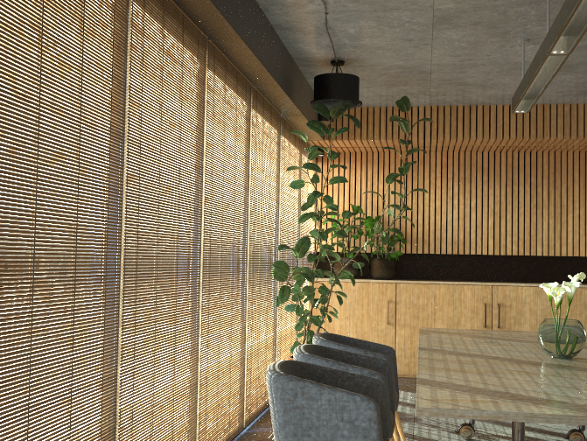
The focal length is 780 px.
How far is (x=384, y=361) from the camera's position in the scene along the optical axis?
544 centimetres

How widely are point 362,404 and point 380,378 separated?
90 cm

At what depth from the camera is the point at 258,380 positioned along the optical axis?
289 inches

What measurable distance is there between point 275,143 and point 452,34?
7.21 feet

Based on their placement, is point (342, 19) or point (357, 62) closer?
point (342, 19)

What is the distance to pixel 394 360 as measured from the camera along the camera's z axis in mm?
6299

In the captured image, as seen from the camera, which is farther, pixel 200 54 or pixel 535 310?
pixel 535 310

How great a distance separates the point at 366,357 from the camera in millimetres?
5443

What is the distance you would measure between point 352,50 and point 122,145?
3835 millimetres

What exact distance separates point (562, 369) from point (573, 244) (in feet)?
21.7

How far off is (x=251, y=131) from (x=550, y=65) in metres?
2.69

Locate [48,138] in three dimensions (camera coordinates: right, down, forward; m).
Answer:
(-1.01, -0.34, 3.18)

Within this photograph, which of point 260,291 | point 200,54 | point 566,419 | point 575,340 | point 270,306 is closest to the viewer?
point 566,419

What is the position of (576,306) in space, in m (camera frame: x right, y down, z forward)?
(3.60, 1.10, 9.90)

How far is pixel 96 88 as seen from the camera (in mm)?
3649

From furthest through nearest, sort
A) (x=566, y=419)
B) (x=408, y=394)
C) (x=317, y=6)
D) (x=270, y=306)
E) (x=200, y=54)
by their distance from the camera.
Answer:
(x=408, y=394), (x=270, y=306), (x=317, y=6), (x=200, y=54), (x=566, y=419)

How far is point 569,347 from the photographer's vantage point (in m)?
4.83

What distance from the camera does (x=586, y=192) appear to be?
1053 cm

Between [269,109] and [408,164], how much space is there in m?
1.69

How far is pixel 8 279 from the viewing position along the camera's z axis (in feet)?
9.44

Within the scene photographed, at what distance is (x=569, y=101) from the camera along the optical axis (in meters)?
9.46

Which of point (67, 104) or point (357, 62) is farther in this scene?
point (357, 62)

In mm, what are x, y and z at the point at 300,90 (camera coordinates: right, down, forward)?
(73, -1360, 8121)
